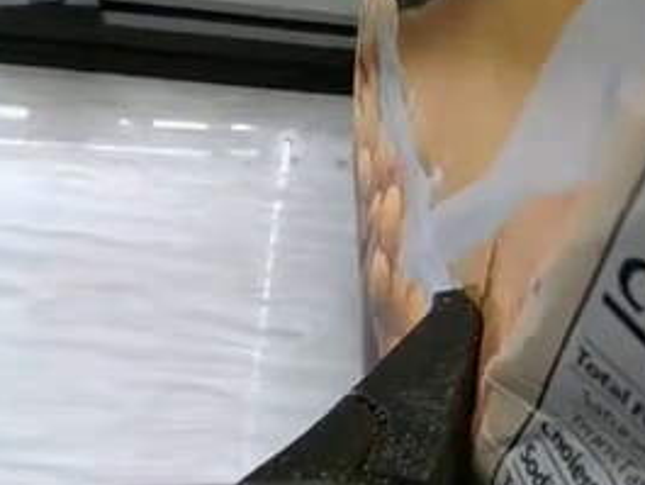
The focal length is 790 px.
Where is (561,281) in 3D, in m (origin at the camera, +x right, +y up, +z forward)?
(0.020, -0.003, 0.063)

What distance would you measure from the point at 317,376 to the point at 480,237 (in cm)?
9.1

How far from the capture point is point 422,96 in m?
0.12

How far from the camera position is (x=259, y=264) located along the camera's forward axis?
0.665ft

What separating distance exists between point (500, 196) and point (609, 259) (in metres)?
0.04

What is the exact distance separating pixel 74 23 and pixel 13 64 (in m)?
0.02

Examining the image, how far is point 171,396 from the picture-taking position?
17.7cm

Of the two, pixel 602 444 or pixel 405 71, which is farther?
pixel 405 71

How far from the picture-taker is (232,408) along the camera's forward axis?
0.575 ft

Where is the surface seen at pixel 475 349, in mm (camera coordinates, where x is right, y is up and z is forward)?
(17, -12, 85)

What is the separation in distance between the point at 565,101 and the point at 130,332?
0.13 m

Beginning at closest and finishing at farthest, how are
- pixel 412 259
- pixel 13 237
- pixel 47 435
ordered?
pixel 412 259 → pixel 47 435 → pixel 13 237

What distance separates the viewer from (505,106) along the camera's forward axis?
9.4 cm

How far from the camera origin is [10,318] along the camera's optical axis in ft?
0.62

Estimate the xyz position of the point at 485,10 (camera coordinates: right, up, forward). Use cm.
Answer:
(2.1, 3.0, 9.8)

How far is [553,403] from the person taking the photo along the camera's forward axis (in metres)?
0.07

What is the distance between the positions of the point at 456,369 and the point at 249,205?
0.470 feet

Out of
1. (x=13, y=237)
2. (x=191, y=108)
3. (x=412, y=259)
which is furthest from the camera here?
(x=191, y=108)

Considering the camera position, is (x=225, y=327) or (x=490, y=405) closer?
(x=490, y=405)

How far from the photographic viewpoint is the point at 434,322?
0.09m

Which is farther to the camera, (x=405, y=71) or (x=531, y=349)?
(x=405, y=71)

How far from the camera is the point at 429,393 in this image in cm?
7.4

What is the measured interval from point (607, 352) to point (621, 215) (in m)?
0.01
